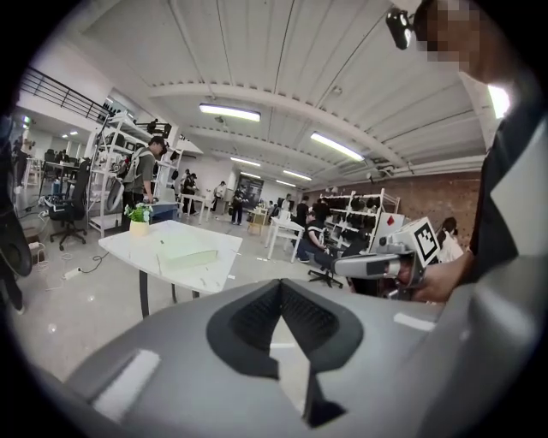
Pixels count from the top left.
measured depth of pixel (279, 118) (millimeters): 2325
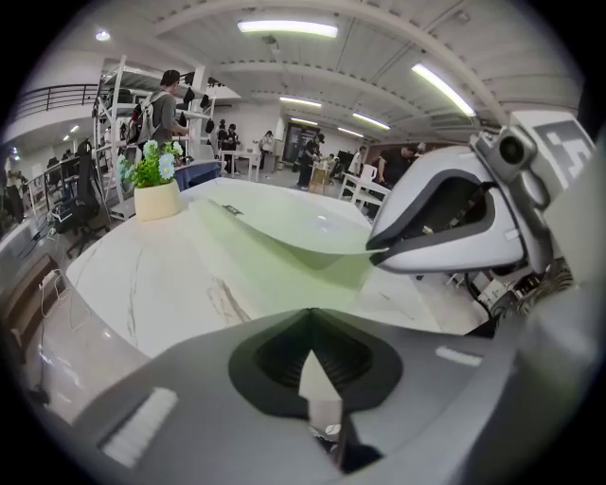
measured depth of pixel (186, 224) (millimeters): 264
